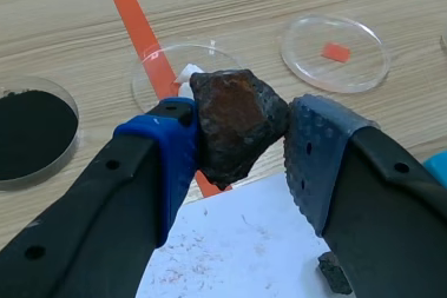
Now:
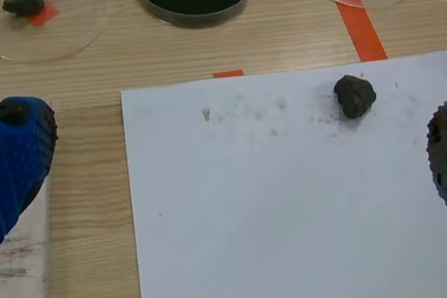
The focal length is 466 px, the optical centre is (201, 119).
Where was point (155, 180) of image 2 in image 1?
out of view
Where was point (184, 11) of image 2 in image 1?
[4, 172]
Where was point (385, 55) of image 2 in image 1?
[229, 186]
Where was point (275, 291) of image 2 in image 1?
out of view
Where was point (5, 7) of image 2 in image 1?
out of view
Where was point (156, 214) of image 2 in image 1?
out of view
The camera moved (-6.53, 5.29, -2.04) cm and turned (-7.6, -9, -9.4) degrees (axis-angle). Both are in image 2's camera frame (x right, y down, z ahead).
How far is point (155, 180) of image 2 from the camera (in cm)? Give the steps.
Same point in image 1: out of view, so can't triangulate
Depth ≈ 26.2 cm
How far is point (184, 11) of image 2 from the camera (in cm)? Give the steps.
Same point in image 1: (4, 172)
Lens distortion: small
Corrected for the turn = (4, 172) rotated by (7.6, 9, 9.4) degrees = (85, 84)
Shift in x = 85 - 184 = -99 px
Pixels from centre = 85 - 201 = -116 px
Depth = (focal length · move right - pixels from centre · move ahead) / shift = (466 · (-6.53) - (-116) · (-2.04)) / (-99) = (-3042.98 - 236.64) / (-99) = -3279.62 / (-99) = 33.1 cm
